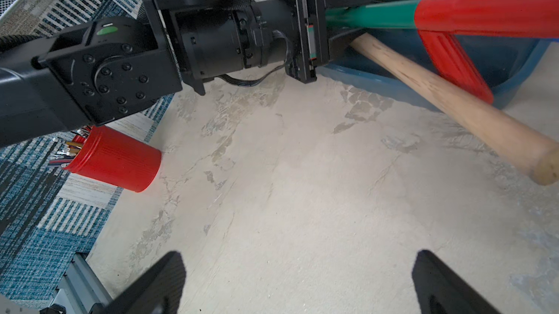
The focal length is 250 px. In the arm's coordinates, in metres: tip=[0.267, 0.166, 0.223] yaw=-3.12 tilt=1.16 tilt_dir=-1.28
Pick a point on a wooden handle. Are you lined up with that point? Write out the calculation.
Wooden handle: at (529, 150)
Where the gripper would land if lowered vertically: (412, 301)
Gap right in the image ≈ 0.102 m
Gap up in the image ≈ 0.059 m
Image right, in the arm's axes = (cos(yaw), sin(yaw)) = (cos(-3.12), sin(-3.12)) = (-1.000, -0.022)
Image up, in the arm's axes = (-sin(yaw), cos(yaw)) = (0.022, -1.000)
Move = gap right · image right + gap up · image up = 0.102 · (-1.000, -0.022) + 0.059 · (0.022, -1.000) = (-0.101, -0.061) m
Goal = tip + move = (0.267, 0.166) + (-0.101, -0.061) = (0.166, 0.105) m
Distance to move = √((-0.101)² + (-0.061)²) = 0.118 m
Lined up (within 0.02 m)? 0.118 ≥ 0.02, so no
